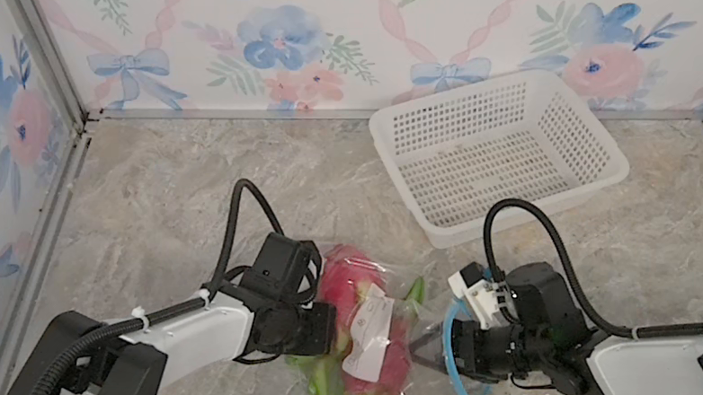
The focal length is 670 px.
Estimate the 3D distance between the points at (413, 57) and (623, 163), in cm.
39.1
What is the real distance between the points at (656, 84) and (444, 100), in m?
0.411
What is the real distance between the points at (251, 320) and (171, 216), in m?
0.472
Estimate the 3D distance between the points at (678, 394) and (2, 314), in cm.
93.1
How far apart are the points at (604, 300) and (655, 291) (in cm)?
8.2
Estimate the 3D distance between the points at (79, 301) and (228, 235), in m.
0.419
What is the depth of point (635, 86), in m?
1.215
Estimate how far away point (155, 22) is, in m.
1.111
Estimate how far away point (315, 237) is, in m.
1.059
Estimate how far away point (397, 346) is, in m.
0.839
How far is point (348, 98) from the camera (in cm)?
123.2
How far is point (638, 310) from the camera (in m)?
0.981
